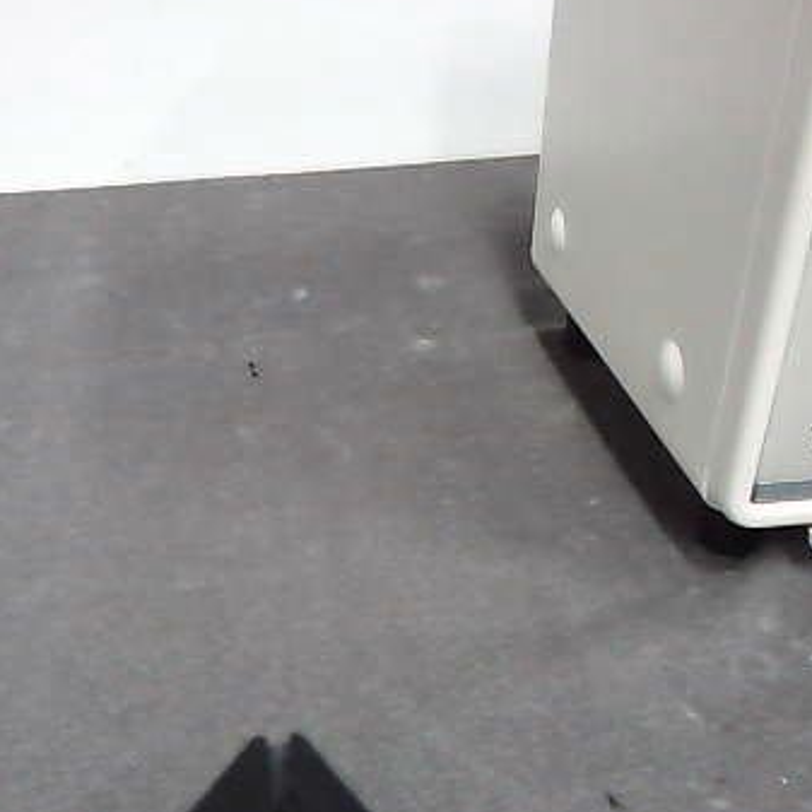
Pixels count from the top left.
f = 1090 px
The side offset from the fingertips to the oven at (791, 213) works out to 12 cm right.
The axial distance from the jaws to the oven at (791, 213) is 17 cm.
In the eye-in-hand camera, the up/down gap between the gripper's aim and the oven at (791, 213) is 4 cm up.
